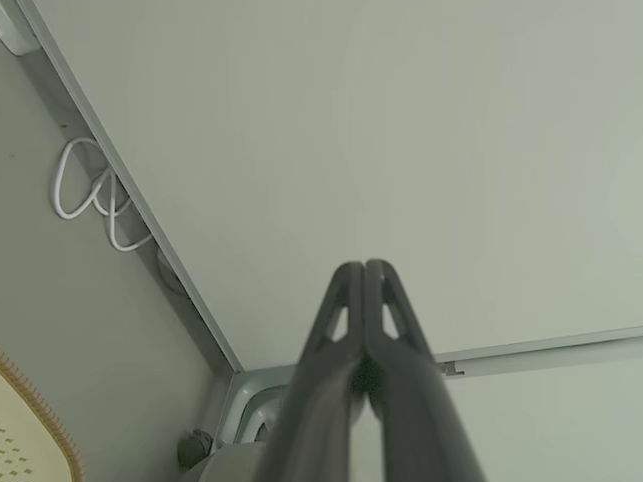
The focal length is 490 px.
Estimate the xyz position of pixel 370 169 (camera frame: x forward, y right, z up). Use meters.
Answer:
(0.707, 0.073, 0.105)

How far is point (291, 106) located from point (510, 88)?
0.292 metres

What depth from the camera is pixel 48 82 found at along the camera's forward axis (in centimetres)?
75.7

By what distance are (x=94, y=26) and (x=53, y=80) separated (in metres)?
0.169

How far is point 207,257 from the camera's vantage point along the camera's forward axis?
2.760ft

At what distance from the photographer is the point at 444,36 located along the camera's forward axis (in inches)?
23.22

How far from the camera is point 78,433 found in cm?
68.8

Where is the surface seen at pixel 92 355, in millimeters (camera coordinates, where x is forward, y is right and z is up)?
(743, -329, -166)

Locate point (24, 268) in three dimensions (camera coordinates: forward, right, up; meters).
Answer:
(0.661, -0.376, -0.035)

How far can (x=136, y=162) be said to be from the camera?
75.6cm

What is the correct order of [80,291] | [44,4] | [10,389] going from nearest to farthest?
[10,389] → [44,4] → [80,291]

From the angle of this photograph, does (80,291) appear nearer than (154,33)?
No

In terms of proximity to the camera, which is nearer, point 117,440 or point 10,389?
point 10,389

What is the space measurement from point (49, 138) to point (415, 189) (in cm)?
53.5

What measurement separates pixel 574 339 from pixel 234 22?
2.493 feet

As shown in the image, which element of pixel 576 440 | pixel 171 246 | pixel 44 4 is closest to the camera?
pixel 44 4

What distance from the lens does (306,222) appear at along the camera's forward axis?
2.538ft

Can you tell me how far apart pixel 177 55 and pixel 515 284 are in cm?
61.5

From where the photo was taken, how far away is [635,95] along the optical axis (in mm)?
591

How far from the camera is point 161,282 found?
3.044 ft

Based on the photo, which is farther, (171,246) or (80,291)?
(171,246)

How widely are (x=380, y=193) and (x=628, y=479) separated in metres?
0.898

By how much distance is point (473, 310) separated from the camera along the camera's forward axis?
0.831 m
